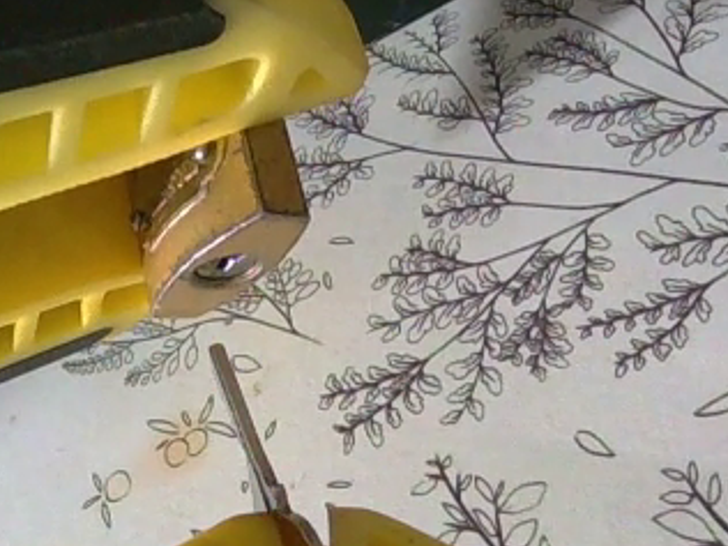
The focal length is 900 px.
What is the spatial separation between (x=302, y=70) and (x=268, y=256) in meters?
0.025

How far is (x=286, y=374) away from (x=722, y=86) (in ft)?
0.270

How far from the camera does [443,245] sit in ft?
0.492

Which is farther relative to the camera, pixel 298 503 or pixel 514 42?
pixel 514 42

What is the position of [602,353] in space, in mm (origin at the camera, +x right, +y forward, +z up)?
(33, 128, -11)

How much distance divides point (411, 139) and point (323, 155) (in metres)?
0.018

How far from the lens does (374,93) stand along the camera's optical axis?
176 millimetres

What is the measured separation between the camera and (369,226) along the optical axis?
0.159m

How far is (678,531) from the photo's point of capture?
112mm

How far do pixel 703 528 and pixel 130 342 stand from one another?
10.6 cm

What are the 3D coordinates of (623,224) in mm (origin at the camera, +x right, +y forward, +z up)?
(38, 137, 7)

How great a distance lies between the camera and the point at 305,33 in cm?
9.6

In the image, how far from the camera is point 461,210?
15.2cm

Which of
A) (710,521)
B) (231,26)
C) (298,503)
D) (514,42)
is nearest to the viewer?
(231,26)

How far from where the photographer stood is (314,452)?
0.141 metres

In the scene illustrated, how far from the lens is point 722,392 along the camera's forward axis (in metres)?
0.118

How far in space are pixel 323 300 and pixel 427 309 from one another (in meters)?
0.020

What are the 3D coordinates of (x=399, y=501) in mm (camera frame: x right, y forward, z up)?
(5, 130, -32)

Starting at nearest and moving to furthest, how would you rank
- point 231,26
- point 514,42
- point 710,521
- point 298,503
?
point 231,26
point 710,521
point 298,503
point 514,42

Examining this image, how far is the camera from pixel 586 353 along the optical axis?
0.424ft

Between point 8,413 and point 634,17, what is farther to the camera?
point 8,413

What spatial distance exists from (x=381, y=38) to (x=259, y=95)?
89 mm

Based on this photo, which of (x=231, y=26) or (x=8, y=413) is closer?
(x=231, y=26)
